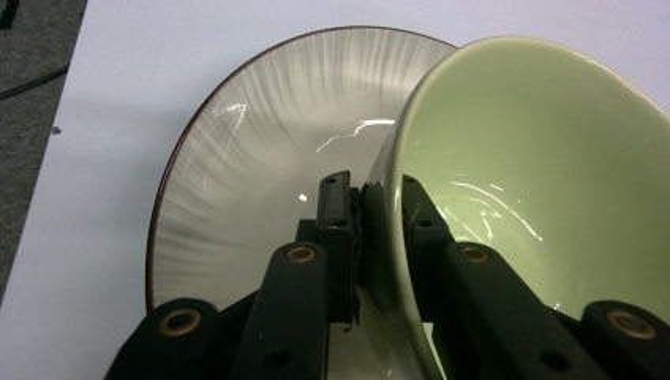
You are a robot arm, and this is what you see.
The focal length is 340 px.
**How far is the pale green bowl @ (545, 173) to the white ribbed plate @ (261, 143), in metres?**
0.132m.

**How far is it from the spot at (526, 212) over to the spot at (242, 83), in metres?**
0.145m.

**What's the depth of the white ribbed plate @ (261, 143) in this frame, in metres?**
0.127m.

